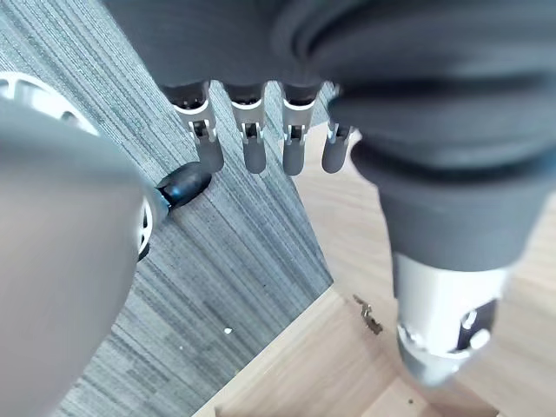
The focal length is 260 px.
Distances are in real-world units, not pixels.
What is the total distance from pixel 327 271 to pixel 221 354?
1.159 feet

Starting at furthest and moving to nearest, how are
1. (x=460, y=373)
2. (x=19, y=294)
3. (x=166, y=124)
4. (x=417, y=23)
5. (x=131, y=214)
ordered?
(x=166, y=124)
(x=460, y=373)
(x=131, y=214)
(x=19, y=294)
(x=417, y=23)

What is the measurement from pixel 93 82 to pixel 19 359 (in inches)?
22.90

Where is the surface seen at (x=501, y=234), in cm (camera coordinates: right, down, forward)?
(3.5, 0.3, 4.3)

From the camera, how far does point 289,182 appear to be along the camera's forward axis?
0.68m

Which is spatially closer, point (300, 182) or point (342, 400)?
point (300, 182)

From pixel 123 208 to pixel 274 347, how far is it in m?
0.66

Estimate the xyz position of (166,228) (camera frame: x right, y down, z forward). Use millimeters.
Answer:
(-265, 26, 585)

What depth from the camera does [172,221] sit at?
0.59 metres

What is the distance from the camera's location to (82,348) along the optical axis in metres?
0.12

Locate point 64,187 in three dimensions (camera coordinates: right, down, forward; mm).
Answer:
(-89, -12, 106)

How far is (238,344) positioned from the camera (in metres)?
0.69

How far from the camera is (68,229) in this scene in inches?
4.12

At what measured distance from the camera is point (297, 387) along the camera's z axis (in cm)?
68.7

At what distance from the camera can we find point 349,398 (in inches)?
29.58

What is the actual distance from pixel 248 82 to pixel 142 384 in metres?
0.76

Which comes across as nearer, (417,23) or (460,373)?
(417,23)

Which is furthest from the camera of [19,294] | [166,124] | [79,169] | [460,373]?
[166,124]

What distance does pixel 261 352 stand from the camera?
2.324 feet

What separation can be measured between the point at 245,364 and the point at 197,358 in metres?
0.13

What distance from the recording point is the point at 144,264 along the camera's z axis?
1.897 ft
